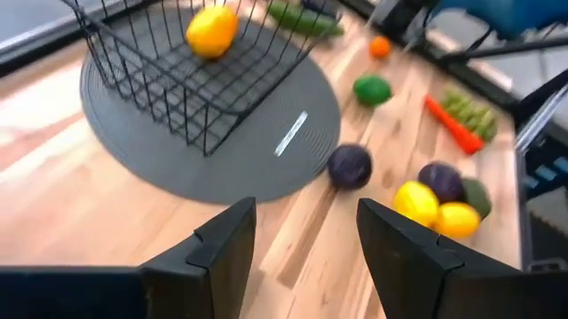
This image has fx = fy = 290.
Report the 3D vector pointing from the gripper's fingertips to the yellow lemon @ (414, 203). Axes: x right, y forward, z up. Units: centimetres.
[16.4, 27.8, -3.7]
